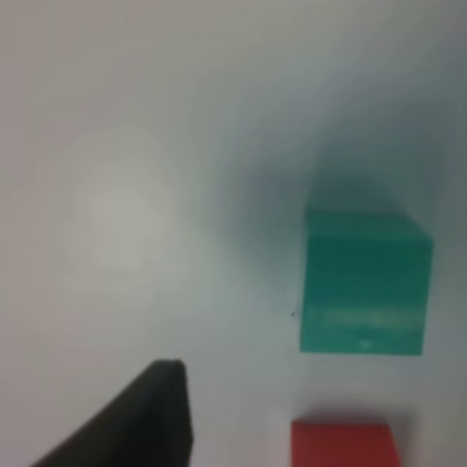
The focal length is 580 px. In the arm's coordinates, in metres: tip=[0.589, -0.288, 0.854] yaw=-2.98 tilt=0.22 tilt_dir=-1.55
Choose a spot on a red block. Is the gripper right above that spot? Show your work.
Red block: pixel (321, 445)
Going straight down, the gripper lands at: (315, 292)
Offset right in the image ≈ 0.003 m
Offset up in the image ≈ -0.067 m
Image right, in the arm's axes = (cos(yaw), sin(yaw)) = (cos(-2.98), sin(-2.98)) = (-0.987, -0.161)
Image up, in the arm's axes = (-sin(yaw), cos(yaw)) = (0.161, -0.987)
Move = offset right × image right + offset up × image up = 0.003 × (-0.987, -0.161) + (-0.067) × (0.161, -0.987) = (-0.014, 0.066) m
Target = tip + move = (0.589, -0.288) + (-0.014, 0.066) = (0.575, -0.222) m
Length of the move = √((-0.014)² + 0.066²) = 0.067 m
Lined up (within 0.02 m)? 0.067 ≥ 0.02, so no
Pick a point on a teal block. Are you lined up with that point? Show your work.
Teal block: pixel (368, 267)
Going straight down, the gripper lands at: (315, 292)
Offset right in the image ≈ 0.018 m
Offset up in the image ≈ 0.008 m
Image right, in the arm's axes = (cos(yaw), sin(yaw)) = (cos(-2.98), sin(-2.98)) = (-0.987, -0.161)
Image up, in the arm's axes = (-sin(yaw), cos(yaw)) = (0.161, -0.987)
Move = offset right × image right + offset up × image up = 0.018 × (-0.987, -0.161) + 0.008 × (0.161, -0.987) = (-0.016, -0.011) m
Target = tip + move = (0.589, -0.288) + (-0.016, -0.011) = (0.573, -0.299) m
Length of the move = √((-0.016)² + (-0.011)²) = 0.019 m
Lined up (within 0.02 m)? 0.019 < 0.02, so yes
